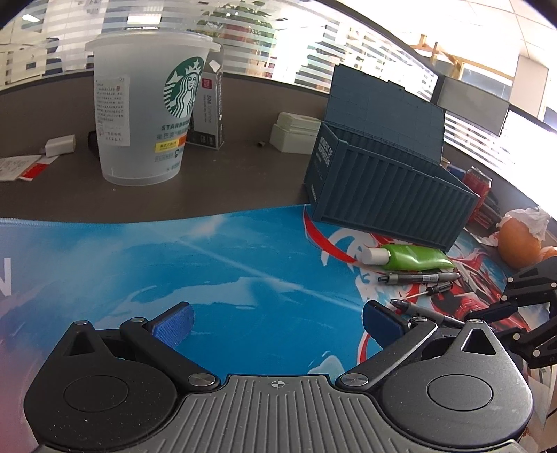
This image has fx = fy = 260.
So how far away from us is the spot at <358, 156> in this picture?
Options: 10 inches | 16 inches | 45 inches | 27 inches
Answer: 10 inches
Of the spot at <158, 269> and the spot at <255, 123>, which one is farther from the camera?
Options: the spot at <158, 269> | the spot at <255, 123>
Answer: the spot at <255, 123>
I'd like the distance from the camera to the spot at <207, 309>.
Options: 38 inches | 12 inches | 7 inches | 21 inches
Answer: 7 inches
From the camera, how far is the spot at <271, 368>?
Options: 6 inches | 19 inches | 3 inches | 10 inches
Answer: 6 inches
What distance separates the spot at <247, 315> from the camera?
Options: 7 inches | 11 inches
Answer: 7 inches
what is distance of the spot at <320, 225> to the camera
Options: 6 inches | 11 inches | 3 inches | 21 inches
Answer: 11 inches
